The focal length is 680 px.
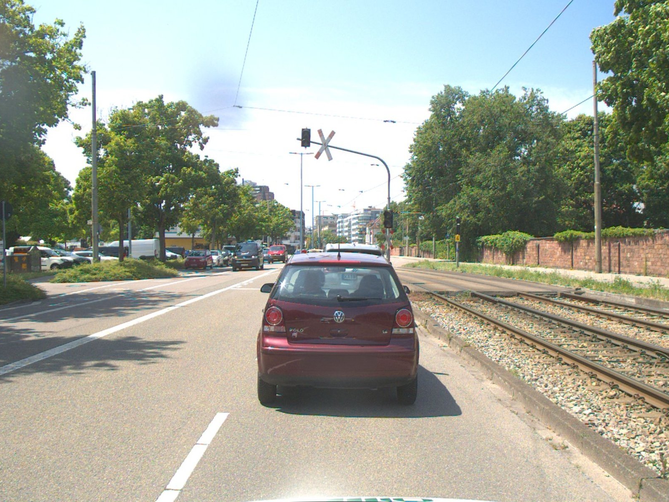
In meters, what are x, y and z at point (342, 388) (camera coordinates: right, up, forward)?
(0.07, -1.19, 6.13)

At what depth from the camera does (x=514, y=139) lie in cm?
6787

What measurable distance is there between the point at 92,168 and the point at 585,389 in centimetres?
3712

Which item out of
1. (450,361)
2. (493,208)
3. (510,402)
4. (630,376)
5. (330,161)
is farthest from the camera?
(493,208)

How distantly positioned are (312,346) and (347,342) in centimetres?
34

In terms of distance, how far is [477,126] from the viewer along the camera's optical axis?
68664 mm

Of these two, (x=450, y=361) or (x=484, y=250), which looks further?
(x=484, y=250)

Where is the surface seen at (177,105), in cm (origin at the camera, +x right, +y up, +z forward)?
(-1133, 1004, 4894)

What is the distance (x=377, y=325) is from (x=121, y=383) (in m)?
3.10

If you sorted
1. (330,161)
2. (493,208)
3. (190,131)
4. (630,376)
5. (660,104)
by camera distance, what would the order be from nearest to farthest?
(630,376) → (660,104) → (330,161) → (190,131) → (493,208)

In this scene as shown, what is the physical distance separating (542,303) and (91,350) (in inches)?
522

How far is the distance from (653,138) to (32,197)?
35513 mm

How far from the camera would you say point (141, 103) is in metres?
48.9

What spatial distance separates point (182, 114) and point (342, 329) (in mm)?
47204

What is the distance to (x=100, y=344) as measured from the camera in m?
10.6

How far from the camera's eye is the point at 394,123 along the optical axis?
23690mm

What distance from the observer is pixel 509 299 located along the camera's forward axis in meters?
21.4

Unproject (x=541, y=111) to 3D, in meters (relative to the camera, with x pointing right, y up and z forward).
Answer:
(21.67, 13.87, 70.18)

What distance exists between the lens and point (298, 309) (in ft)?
20.5

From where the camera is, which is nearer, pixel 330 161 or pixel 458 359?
pixel 458 359

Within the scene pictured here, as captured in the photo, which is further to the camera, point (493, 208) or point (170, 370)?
point (493, 208)

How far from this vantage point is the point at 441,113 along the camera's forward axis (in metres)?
71.4

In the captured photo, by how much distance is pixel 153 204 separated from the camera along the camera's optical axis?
4892 cm
